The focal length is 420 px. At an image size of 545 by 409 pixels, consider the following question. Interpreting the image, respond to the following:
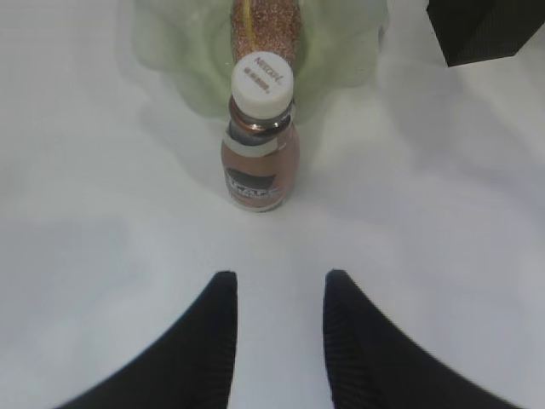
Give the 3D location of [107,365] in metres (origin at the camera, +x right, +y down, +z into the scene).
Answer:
(-0.126, 0.134, 0.323)

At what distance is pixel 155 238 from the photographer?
354 millimetres

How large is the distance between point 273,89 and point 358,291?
0.443 feet

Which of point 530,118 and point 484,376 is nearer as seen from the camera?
point 484,376

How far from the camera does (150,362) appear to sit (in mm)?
74

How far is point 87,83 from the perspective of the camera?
398 mm

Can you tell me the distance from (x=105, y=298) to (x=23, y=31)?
27.6 cm

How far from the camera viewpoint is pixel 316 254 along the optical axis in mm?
354

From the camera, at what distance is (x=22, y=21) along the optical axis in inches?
16.38

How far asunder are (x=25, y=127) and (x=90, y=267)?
0.146 metres

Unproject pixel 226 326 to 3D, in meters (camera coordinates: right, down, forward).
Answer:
(-0.011, 0.032, 0.097)

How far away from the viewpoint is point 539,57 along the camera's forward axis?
0.423 metres

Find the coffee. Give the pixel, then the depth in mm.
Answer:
(260,145), 253 mm

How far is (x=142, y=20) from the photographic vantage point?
1.209 feet

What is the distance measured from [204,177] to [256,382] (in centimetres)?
17.3

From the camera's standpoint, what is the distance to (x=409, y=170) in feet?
1.249

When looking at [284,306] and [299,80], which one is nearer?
[284,306]
